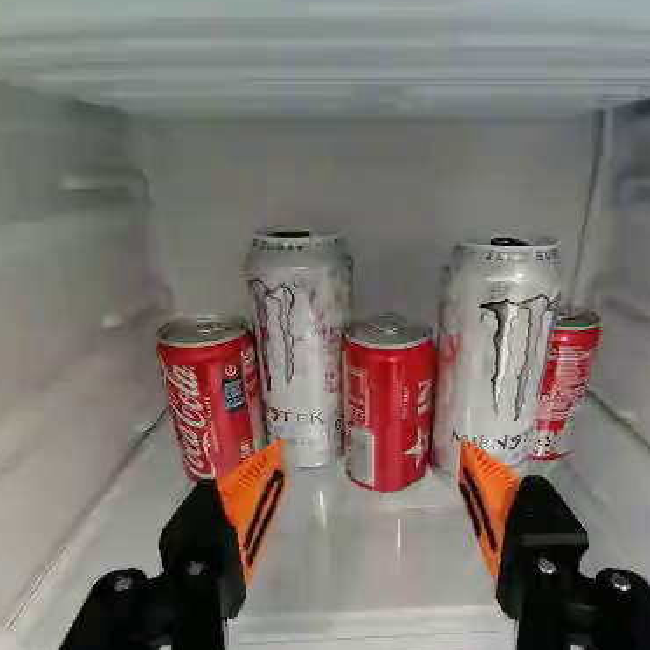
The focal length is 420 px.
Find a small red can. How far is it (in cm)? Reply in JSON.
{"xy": [388, 352], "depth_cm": 23.0}
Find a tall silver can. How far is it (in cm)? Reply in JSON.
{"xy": [299, 269], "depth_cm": 23.2}
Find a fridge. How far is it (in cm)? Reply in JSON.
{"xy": [49, 138], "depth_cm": 22.2}
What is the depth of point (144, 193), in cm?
32.1
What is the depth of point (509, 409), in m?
0.240
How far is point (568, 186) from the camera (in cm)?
33.7
